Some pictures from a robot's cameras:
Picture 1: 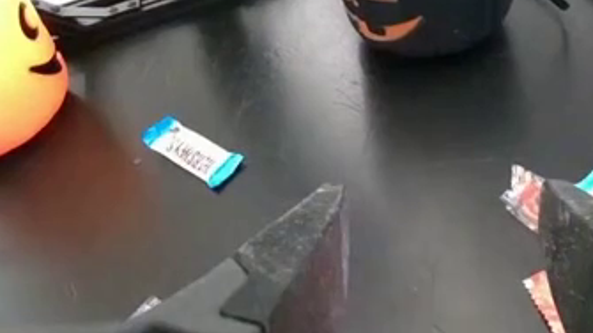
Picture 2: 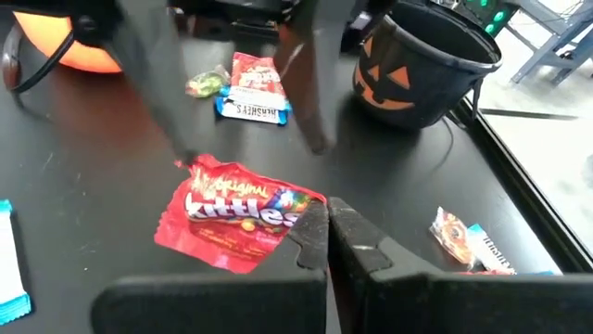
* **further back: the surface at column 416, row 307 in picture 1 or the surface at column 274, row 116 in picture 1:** The surface at column 274, row 116 in picture 1
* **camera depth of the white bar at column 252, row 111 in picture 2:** 383 mm
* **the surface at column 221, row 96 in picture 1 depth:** 530 mm
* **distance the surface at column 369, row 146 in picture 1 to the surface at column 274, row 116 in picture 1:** 92 mm
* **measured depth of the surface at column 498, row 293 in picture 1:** 346 mm
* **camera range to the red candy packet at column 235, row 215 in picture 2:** 131 mm
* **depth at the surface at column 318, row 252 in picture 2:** 67 mm
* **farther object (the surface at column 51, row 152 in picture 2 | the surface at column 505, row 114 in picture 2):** The surface at column 505, row 114 in picture 2
